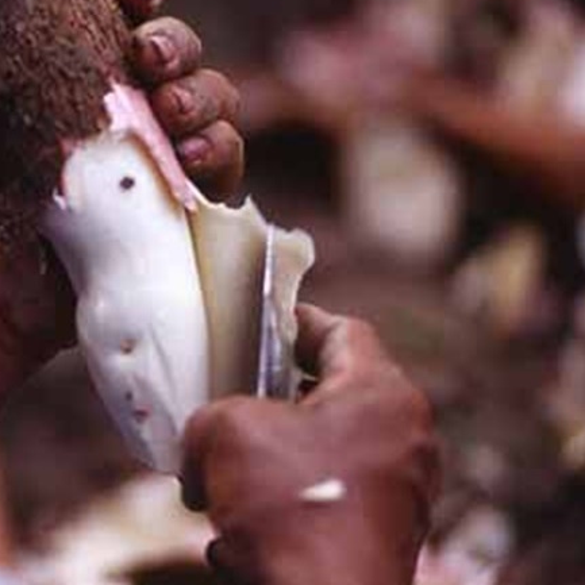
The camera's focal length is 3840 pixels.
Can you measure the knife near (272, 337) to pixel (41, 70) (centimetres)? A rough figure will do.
They're about 13 centimetres apart.
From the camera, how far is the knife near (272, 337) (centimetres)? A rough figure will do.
The depth is 124 centimetres.
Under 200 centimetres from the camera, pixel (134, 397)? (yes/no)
yes
